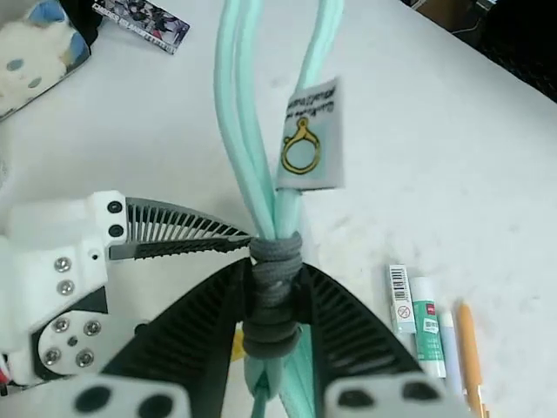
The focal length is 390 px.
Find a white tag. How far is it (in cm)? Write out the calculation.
Position in the image: (309, 140)
Edge pixels: (310, 87), (310, 190)
Size in the image = 190 - 87 = 103 px
Actual size ≈ 3.3 cm
Depth = focal length · actual size / size in the image = 390 · 3.3 / 103 = 12.5 cm
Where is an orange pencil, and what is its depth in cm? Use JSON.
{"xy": [470, 357], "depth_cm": 31.7}
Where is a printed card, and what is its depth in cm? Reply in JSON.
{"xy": [144, 22], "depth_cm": 42.3}
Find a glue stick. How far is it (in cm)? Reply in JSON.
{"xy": [425, 326], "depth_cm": 31.5}
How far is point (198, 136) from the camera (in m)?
0.393
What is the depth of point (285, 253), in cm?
12.9
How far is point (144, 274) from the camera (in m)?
0.342
